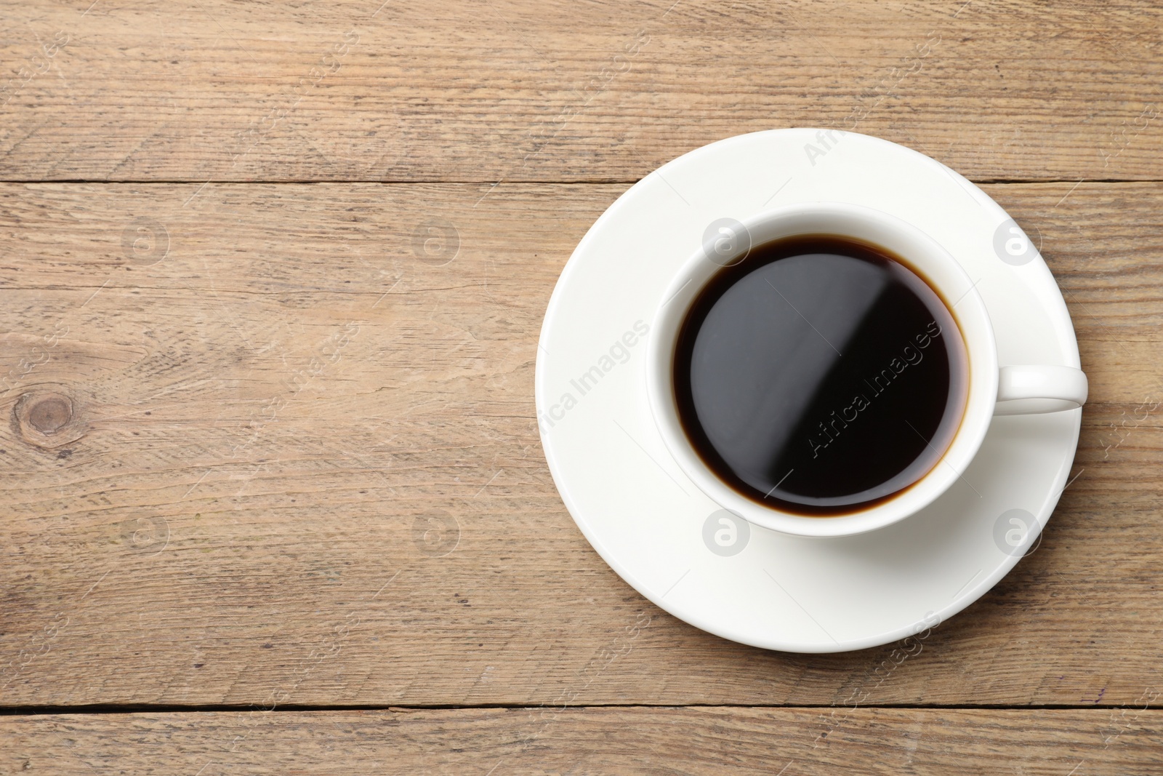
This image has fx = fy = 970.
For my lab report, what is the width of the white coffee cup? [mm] 84
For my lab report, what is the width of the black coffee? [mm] 76
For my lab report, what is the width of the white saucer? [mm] 150
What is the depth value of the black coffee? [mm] 266
